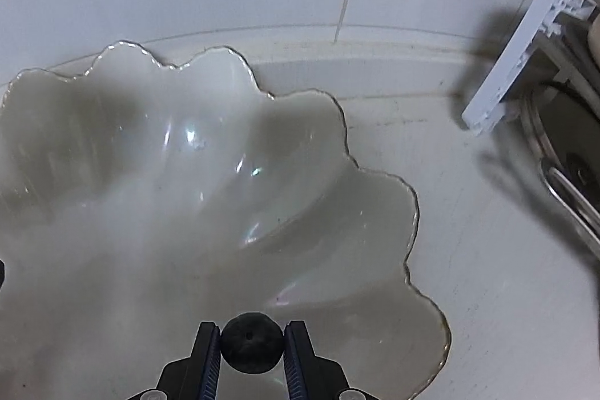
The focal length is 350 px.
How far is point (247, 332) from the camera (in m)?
0.118
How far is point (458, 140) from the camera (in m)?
0.260
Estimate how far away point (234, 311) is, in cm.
17.9
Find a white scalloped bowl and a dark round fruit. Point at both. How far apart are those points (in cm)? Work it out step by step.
White scalloped bowl: pixel (143, 199), depth ≈ 20.4 cm
Dark round fruit: pixel (251, 338), depth ≈ 11.6 cm
Offset across the image ≈ 8.6 cm
Depth offset = 20.4 - 11.6 = 8.8 cm
Distance = sqrt(offset across the image^2 + depth offset^2) = sqrt(8.6^2 + 8.8^2) = 12.3 cm
